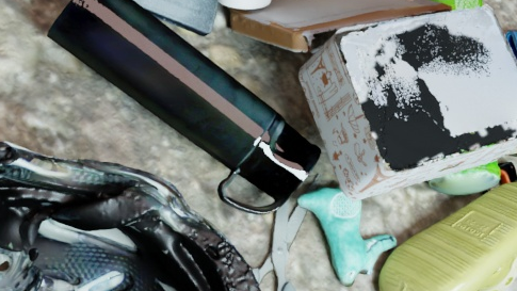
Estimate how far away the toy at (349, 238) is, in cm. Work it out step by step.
Edges: (322, 187), (368, 274)
Physical span ~ 8.9 cm
Span in pixels = sqrt((368 - 322)**2 + (274 - 187)**2) = 98 px
Focal length ~ 980 px
Depth = focal length * physical span / span in pixels = 980 * 8.9 / 98 = 89.0 cm
